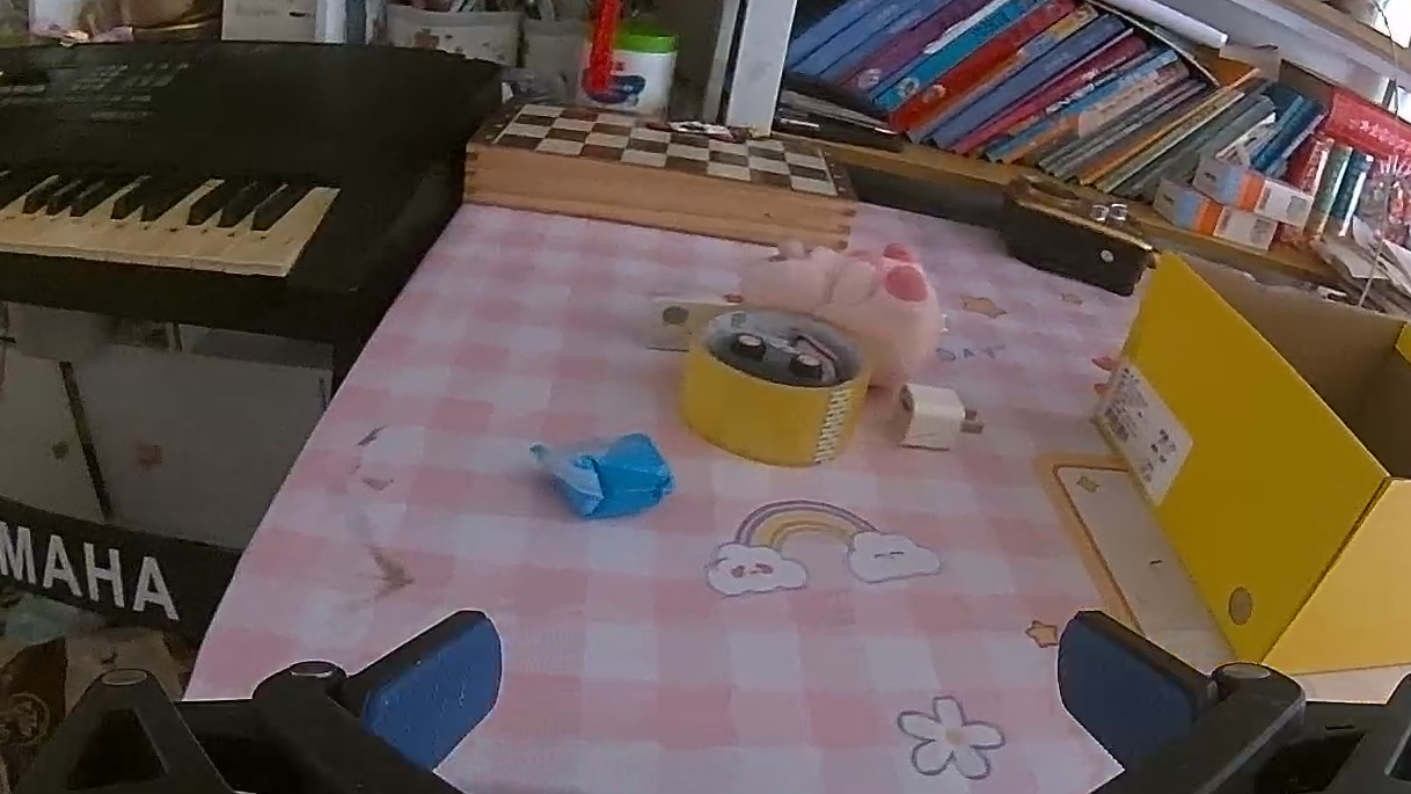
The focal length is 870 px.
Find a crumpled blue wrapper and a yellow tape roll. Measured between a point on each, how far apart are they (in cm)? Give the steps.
Crumpled blue wrapper: at (608, 474), depth ≈ 34.7 cm
Yellow tape roll: at (776, 397), depth ≈ 39.0 cm
Difference in the image plane ≈ 7.5 cm
Depth difference = 39.0 − 34.7 = 4.3 cm
Straight-line distance = √(difference in the image plane² + depth difference²) = √(7.5² + 4.3²) = 8.6 cm
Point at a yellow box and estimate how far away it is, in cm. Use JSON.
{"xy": [1353, 454], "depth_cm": 29.8}
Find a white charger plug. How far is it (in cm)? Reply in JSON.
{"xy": [933, 416], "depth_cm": 43.4}
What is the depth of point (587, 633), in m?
0.30
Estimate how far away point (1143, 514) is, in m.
0.44
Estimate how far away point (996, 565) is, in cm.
37.9
